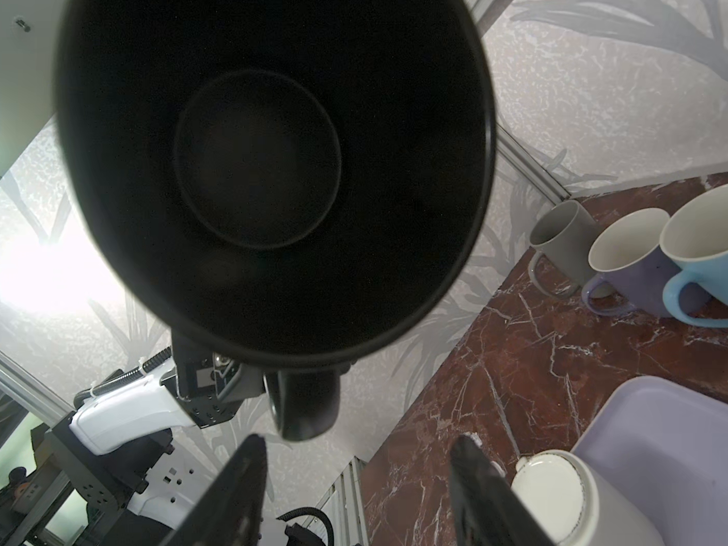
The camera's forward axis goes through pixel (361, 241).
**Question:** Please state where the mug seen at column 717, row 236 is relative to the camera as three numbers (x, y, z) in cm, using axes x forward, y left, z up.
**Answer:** [31.4, -33.0, 1.2]

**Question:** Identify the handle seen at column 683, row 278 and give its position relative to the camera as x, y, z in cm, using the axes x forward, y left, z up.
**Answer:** [29.9, -28.5, -2.3]

